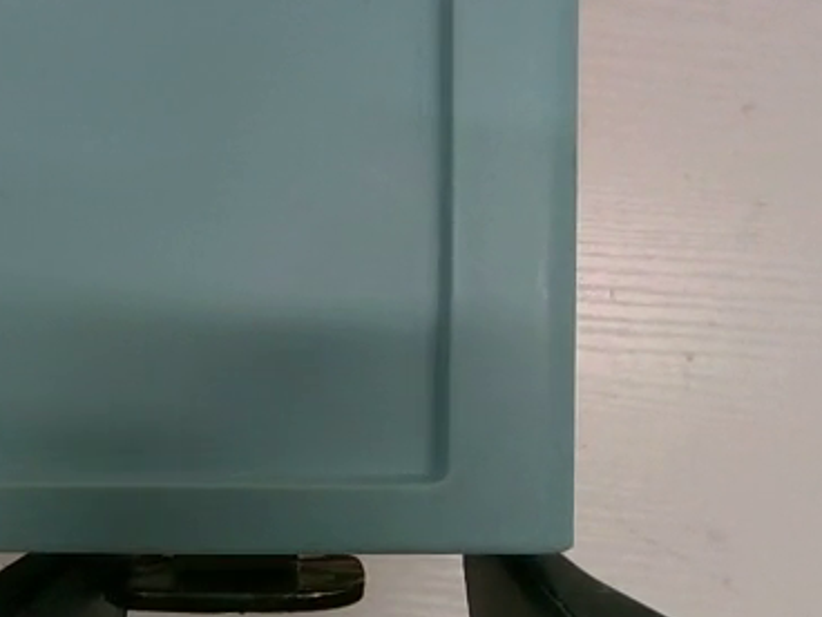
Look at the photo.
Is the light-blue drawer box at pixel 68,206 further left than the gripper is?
Yes.
